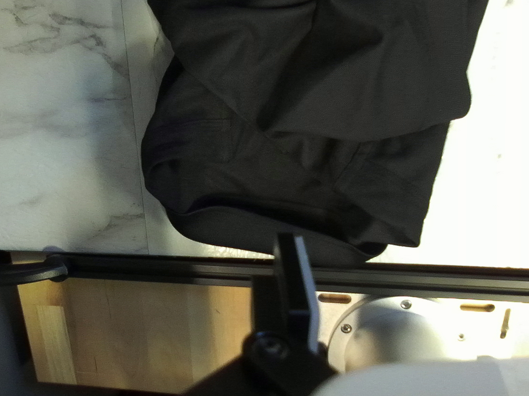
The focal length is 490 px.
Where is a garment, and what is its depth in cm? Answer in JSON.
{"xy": [314, 92], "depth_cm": 33.3}
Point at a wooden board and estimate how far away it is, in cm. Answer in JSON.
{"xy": [124, 334], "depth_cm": 50.6}
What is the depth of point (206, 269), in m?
0.440
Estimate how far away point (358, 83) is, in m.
0.331
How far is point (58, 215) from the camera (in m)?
0.457
